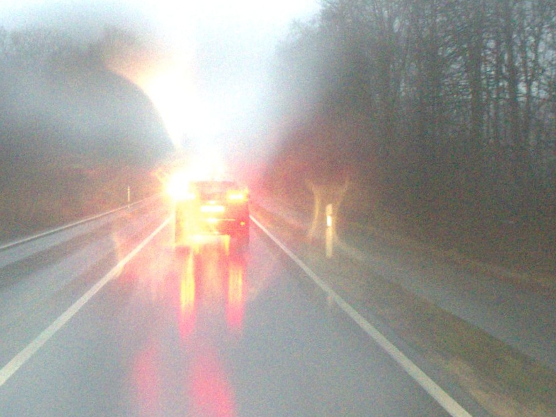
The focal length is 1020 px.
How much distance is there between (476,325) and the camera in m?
11.8

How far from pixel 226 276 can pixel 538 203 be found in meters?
14.5

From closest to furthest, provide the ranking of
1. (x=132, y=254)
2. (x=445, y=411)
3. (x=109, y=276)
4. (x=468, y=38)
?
(x=445, y=411)
(x=109, y=276)
(x=132, y=254)
(x=468, y=38)

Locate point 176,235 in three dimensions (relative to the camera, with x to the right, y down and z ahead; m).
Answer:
(-2.26, 0.57, 22.63)

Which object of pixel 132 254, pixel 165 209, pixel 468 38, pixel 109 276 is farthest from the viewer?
pixel 468 38

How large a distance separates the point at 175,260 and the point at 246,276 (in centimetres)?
162

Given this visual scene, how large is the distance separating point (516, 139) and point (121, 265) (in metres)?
18.7

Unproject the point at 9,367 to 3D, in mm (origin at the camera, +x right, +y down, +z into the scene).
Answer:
(-2159, 1216, 8129)

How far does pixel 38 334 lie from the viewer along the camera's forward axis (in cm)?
962

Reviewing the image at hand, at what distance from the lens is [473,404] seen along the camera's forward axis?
7.15 meters

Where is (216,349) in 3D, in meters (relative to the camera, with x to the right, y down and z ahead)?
(-1.37, 2.97, 22.57)

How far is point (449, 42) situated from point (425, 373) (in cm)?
2784

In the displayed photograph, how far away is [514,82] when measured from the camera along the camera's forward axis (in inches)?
1262

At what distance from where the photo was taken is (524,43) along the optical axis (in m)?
32.5

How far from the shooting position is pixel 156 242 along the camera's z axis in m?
22.7

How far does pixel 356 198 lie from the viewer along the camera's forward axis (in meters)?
21.2

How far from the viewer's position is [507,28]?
3852 cm

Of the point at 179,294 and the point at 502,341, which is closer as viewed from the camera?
the point at 502,341

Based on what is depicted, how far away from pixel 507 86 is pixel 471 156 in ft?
47.3

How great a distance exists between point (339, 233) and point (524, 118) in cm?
1376

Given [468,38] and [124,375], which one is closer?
[124,375]

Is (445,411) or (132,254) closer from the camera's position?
(445,411)

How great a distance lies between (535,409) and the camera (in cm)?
726
